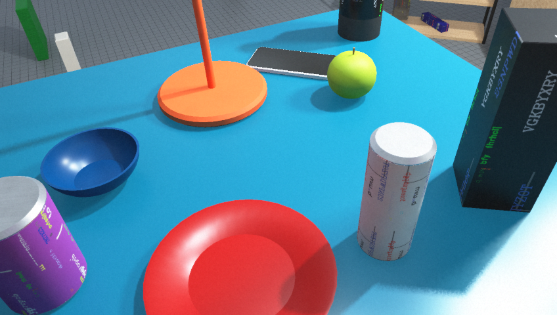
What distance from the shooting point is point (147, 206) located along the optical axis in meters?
0.487

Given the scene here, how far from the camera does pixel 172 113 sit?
1.948 ft

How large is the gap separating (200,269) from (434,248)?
231 mm

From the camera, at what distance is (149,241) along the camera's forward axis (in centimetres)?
45.0

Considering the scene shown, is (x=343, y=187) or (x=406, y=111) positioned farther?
(x=406, y=111)

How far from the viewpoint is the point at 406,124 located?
1.197 ft

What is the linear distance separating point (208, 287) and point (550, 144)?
34.3cm

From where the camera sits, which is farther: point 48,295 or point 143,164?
point 143,164

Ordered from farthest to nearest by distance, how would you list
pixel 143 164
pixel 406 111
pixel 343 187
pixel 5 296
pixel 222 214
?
pixel 406 111 → pixel 143 164 → pixel 343 187 → pixel 222 214 → pixel 5 296

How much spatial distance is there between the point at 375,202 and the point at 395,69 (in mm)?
377

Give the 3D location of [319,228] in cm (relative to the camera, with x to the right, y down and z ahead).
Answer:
(4.3, 7.5, 45.5)

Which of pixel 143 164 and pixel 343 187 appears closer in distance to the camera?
pixel 343 187

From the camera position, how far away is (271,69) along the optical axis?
0.688 metres

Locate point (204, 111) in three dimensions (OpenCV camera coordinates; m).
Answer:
(-0.101, -0.063, 0.590)

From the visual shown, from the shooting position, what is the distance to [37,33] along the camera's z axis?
2214mm

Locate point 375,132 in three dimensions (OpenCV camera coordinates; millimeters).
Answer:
(81, -21, 360)

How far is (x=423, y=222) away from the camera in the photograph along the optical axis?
17.94 inches

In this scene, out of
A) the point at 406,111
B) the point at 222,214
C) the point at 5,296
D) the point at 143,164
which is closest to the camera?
the point at 5,296

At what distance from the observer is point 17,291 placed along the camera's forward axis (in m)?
0.362

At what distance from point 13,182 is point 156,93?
12.70 inches

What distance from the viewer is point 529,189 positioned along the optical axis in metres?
0.439

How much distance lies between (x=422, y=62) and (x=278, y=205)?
0.393m
